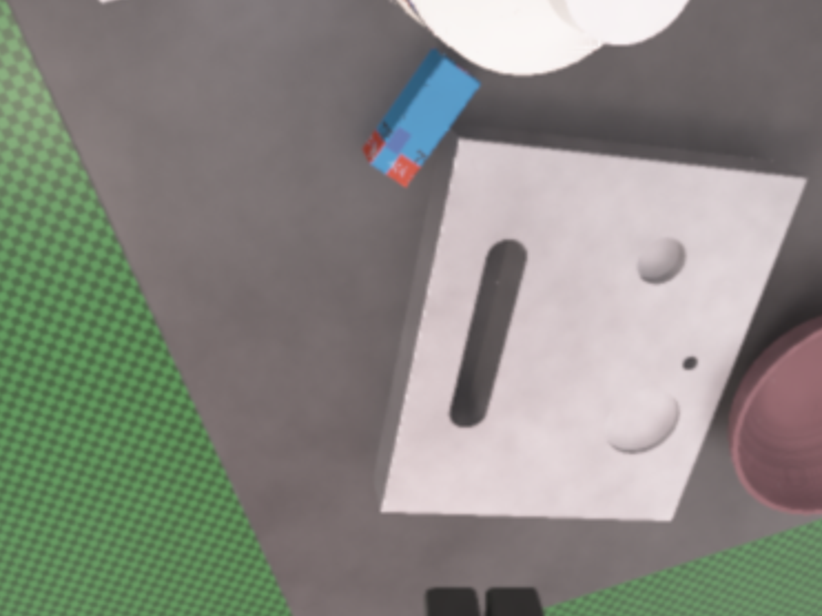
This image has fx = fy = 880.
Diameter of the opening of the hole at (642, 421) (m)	0.04 m
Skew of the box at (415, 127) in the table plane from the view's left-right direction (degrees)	53 deg
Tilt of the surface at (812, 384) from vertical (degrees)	90 deg
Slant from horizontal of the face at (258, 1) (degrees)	0 deg
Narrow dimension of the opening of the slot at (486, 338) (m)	0.02 m
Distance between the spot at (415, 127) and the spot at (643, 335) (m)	0.16 m
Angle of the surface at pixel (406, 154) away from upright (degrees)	90 deg
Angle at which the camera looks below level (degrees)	61 deg
